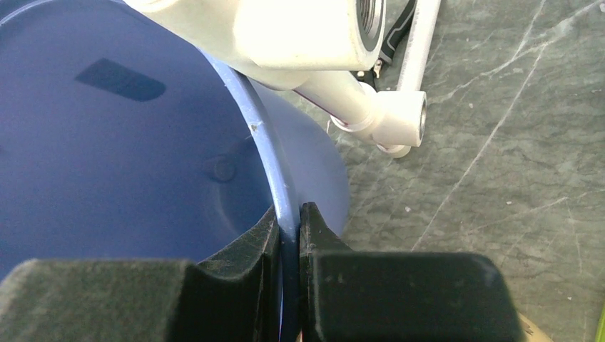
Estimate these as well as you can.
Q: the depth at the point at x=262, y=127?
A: That's 11.3 cm.
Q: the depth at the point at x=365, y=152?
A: That's 37.6 cm.
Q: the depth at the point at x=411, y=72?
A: That's 33.5 cm.
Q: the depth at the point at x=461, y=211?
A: That's 32.4 cm.
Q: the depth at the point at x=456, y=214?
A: That's 32.6 cm.
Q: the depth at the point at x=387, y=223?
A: That's 35.6 cm.
